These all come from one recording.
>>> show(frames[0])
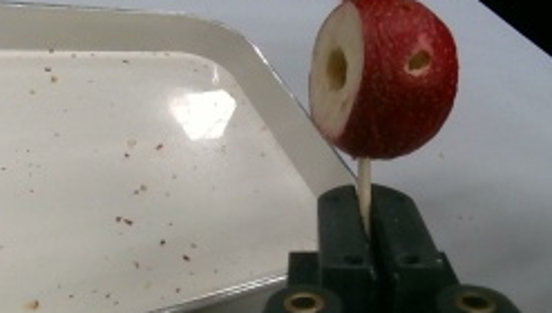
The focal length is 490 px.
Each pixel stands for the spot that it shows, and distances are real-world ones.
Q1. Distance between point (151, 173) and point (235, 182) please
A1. 1.2 inches

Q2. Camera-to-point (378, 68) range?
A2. 3.0 inches

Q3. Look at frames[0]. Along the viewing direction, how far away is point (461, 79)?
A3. 13.1 inches

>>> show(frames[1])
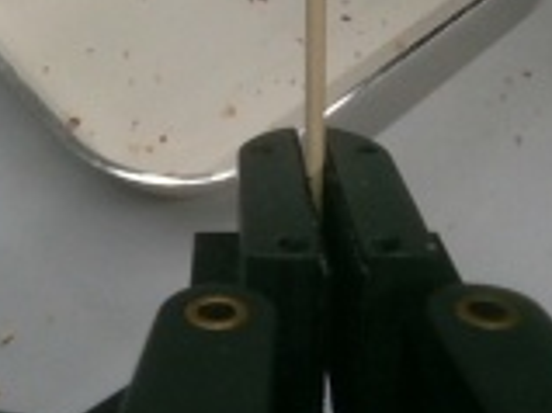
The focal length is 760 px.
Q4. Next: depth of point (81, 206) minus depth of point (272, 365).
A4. 3.9 inches

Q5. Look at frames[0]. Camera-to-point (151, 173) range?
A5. 7.0 inches

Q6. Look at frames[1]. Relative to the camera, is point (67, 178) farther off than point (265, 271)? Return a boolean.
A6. True

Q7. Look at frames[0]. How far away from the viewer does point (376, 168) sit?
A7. 8.9 inches

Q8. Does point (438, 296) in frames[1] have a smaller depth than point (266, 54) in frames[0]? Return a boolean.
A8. True

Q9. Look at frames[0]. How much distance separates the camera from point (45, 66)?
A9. 8.2 inches

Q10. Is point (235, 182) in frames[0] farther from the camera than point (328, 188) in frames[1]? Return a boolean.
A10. True

